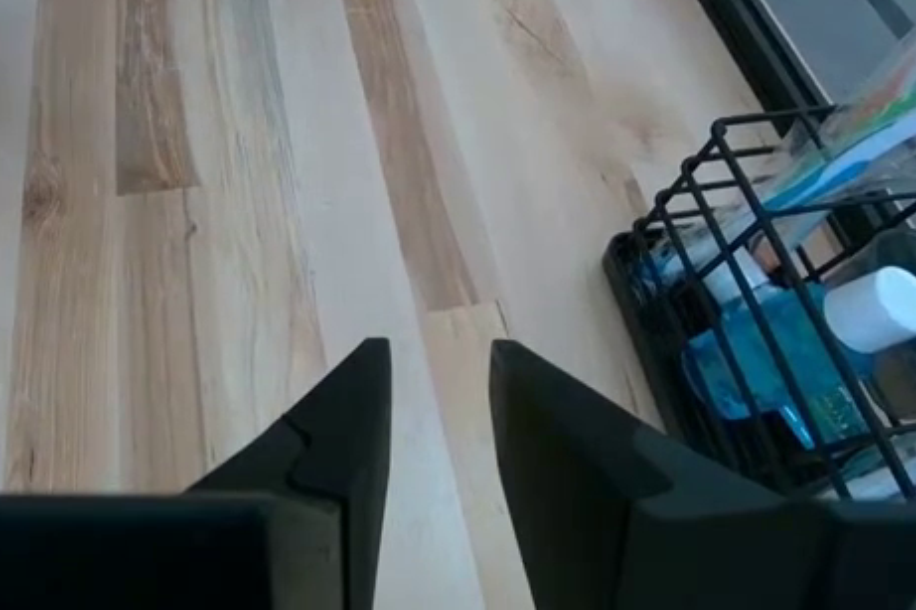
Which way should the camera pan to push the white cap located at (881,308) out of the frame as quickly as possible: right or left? Left.
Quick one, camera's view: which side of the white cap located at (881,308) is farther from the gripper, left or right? Right.
